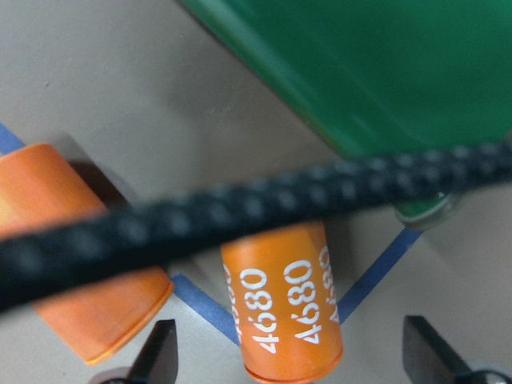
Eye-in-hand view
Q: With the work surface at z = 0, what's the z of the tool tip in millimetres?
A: 37 millimetres
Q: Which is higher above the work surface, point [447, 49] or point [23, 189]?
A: point [447, 49]
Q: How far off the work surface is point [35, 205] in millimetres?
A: 39 millimetres
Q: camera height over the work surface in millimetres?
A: 187 millimetres
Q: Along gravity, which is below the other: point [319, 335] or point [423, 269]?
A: point [423, 269]
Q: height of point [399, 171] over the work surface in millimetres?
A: 68 millimetres
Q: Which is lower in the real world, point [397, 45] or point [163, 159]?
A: point [163, 159]
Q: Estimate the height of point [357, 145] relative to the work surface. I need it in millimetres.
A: 66 millimetres
